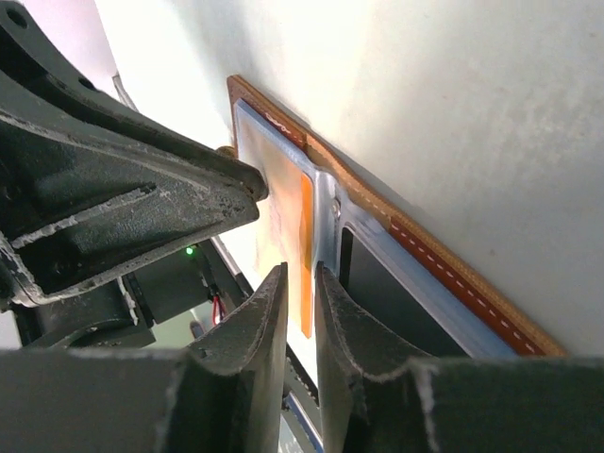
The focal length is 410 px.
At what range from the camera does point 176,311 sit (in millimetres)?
345

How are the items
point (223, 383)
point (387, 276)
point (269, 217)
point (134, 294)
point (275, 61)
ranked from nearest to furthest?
point (223, 383)
point (387, 276)
point (275, 61)
point (269, 217)
point (134, 294)

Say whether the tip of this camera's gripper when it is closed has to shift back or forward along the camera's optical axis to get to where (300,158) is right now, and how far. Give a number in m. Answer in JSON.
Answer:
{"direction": "back", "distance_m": 0.020}

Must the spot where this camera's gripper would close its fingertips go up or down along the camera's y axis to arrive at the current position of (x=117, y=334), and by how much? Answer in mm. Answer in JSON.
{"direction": "down", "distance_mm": 65}

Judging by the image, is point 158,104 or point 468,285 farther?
point 158,104

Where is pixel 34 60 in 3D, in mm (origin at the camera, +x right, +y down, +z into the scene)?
(-94, -58, 143)

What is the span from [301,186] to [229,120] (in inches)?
2.84

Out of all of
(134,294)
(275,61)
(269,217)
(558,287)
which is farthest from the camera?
(134,294)

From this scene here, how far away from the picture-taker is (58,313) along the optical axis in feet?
0.971

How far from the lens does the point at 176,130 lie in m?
0.304

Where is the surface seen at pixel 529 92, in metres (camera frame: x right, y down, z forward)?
(0.035, -0.020, 0.061)

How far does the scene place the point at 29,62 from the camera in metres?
0.143

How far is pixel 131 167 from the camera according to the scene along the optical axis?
0.133 metres

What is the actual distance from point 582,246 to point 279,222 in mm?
118

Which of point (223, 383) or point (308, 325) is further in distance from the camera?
point (308, 325)

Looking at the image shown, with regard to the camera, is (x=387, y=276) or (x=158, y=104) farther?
(x=158, y=104)

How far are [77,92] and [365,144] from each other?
0.357ft

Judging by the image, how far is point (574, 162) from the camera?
59 mm

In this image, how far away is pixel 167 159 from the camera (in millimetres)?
132

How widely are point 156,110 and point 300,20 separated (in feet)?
0.933

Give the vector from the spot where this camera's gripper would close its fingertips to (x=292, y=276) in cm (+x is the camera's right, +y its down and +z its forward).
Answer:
(-0.4, 0.5, 2.6)

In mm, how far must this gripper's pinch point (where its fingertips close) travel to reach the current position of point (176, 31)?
147

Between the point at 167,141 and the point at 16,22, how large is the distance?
0.237 feet

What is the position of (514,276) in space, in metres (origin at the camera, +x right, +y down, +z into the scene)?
(0.041, 0.010, 0.077)

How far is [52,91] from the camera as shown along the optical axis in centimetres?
14.4

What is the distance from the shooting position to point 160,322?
0.340 meters

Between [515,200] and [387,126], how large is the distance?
0.034 meters
